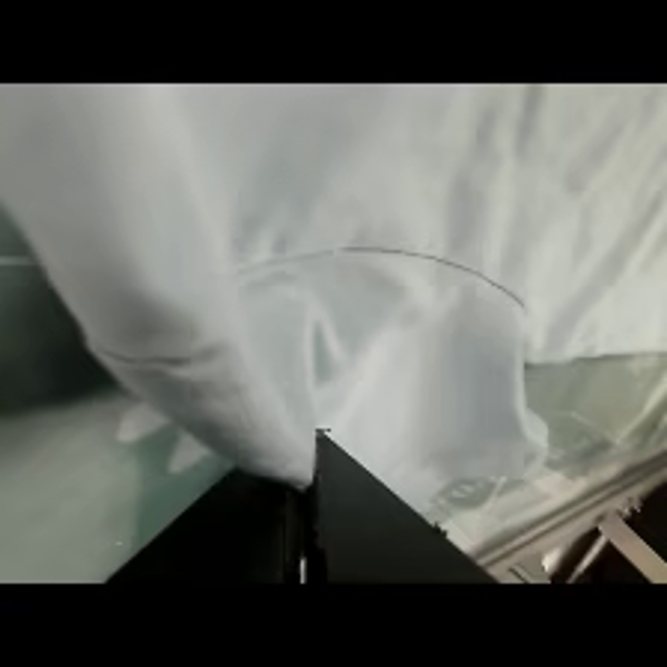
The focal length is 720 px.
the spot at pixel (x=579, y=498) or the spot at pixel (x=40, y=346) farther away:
spot at pixel (x=579, y=498)
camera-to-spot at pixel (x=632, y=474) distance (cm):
56.4
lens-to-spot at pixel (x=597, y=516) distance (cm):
55.6
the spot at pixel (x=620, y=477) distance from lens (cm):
54.3
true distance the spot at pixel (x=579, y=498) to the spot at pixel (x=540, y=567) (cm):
5.6
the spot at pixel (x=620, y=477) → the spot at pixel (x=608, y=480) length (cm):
2.5
